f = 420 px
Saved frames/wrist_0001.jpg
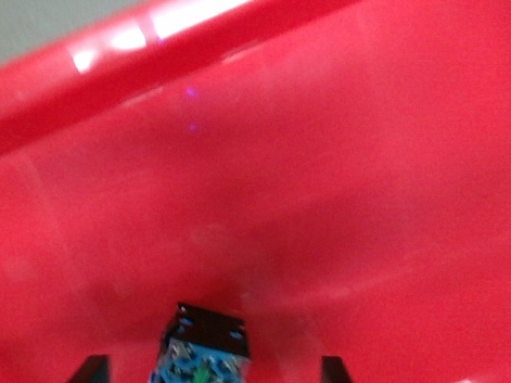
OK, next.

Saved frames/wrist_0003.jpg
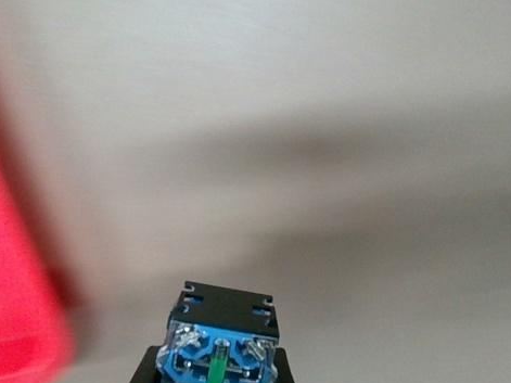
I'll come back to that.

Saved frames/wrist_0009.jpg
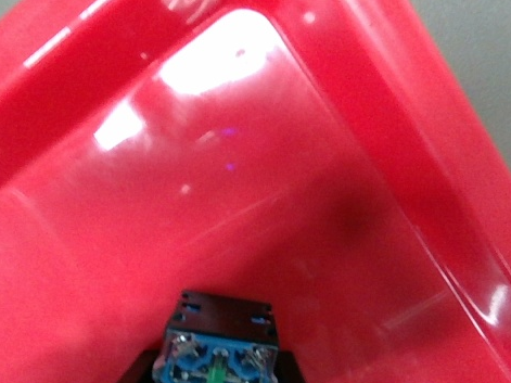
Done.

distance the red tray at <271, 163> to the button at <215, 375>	71 millimeters
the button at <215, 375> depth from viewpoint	129 millimeters
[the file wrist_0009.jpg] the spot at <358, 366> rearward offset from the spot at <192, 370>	30 millimeters
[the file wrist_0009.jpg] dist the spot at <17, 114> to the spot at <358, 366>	146 millimeters
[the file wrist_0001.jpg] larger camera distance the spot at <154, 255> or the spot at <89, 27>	the spot at <154, 255>
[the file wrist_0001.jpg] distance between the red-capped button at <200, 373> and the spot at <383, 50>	144 millimeters
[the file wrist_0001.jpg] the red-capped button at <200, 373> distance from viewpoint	163 millimeters
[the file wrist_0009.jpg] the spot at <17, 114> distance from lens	120 millimeters
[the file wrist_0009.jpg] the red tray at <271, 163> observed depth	143 millimeters
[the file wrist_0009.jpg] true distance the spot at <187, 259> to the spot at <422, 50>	99 millimeters
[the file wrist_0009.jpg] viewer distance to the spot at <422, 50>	115 millimeters
